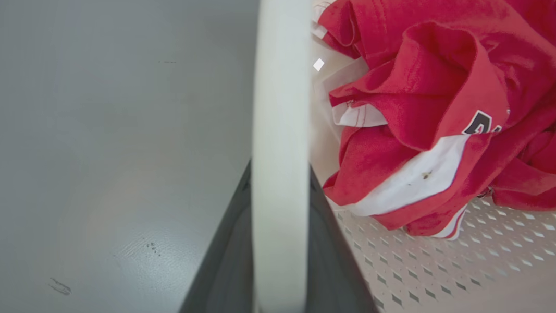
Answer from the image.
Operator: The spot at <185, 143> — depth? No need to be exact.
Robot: 28 cm
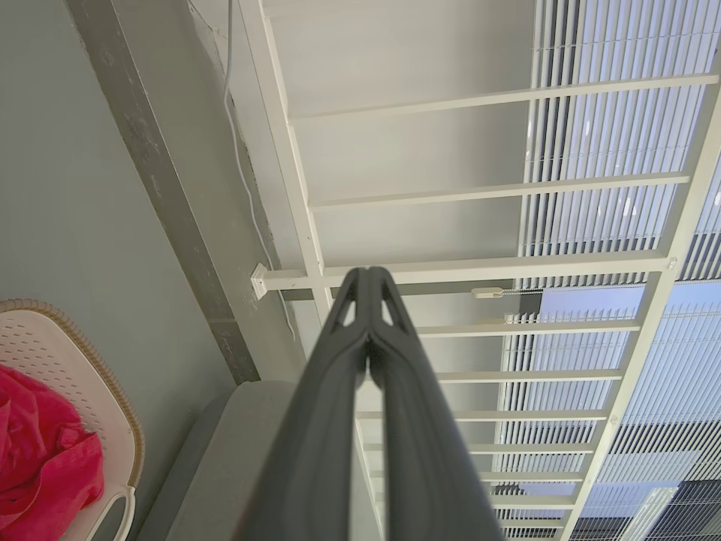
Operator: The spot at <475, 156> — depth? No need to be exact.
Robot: 98 cm
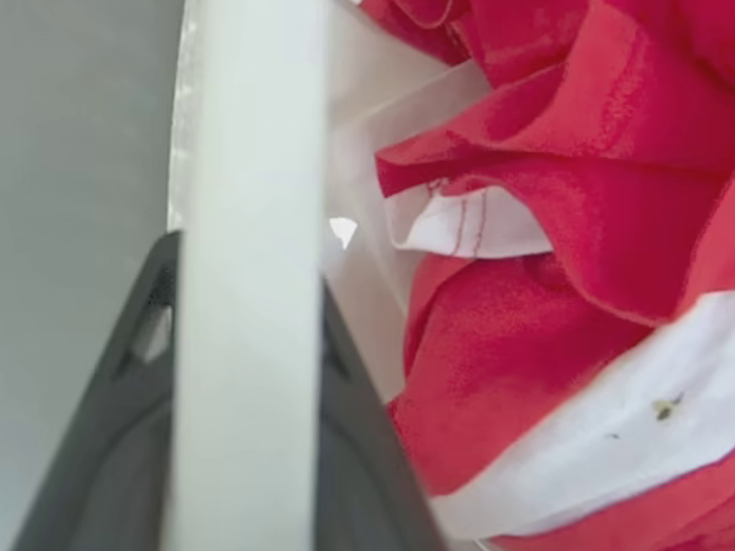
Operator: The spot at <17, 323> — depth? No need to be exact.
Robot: 21 cm
